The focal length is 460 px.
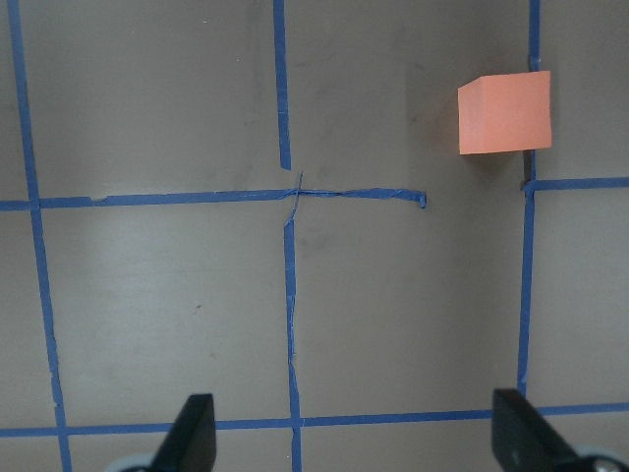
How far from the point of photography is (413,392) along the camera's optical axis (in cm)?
47.6

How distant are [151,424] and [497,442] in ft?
1.397

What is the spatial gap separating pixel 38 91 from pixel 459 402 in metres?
0.515

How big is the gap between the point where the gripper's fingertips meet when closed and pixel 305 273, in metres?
0.295

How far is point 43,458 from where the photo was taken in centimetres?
47.9

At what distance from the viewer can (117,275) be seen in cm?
45.1

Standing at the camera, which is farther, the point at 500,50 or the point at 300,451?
the point at 300,451

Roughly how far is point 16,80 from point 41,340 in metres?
0.253

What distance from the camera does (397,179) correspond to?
1.448ft

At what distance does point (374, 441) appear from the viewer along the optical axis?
48.4 centimetres

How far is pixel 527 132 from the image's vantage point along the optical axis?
1.243ft

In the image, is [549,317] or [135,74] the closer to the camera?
[135,74]

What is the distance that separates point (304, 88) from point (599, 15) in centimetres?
28.2

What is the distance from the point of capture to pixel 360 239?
45.0 centimetres

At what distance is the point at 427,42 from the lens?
422 mm

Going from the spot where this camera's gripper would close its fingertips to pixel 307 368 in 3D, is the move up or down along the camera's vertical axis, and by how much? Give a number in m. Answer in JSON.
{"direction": "down", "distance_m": 0.077}

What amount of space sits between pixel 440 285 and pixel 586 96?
0.743 feet

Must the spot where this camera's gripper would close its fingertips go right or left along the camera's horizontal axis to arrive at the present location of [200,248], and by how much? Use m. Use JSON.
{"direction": "left", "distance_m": 0.125}

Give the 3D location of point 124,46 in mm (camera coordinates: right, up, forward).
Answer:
(-176, 175, 417)

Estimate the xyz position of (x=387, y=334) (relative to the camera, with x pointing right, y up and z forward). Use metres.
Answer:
(0.073, -0.099, 0.466)

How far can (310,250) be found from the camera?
45.1 centimetres

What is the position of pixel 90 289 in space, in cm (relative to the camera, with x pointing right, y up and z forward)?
(-22.3, -5.1, 45.2)

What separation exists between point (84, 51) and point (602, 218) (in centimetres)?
52.1

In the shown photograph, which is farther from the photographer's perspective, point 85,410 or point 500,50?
point 85,410

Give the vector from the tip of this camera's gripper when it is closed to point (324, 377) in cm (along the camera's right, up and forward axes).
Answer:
(-0.3, -8.6, 31.1)
